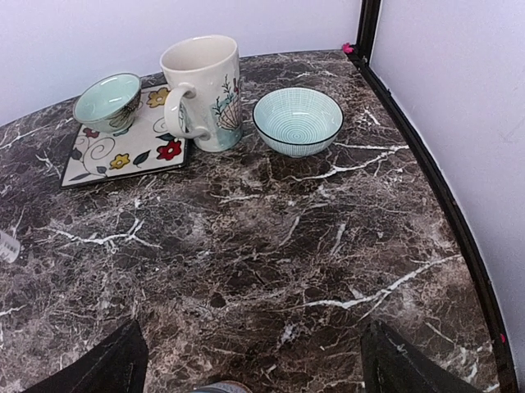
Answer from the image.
Would nudging the white bottle at pixel x=11, y=254 leftward in the camera's view give it more room from the mug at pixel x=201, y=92?
A. no B. yes
B
Someone behind the camera is looking at the white bottle at pixel x=11, y=254. Which way should they turn their head to see the mug, left or right?
A. right B. left
A
If a scanner read this picture from top to bottom, which of the mug or the white bottle at pixel x=11, y=254 would get scanned first?
A. the mug B. the white bottle
A
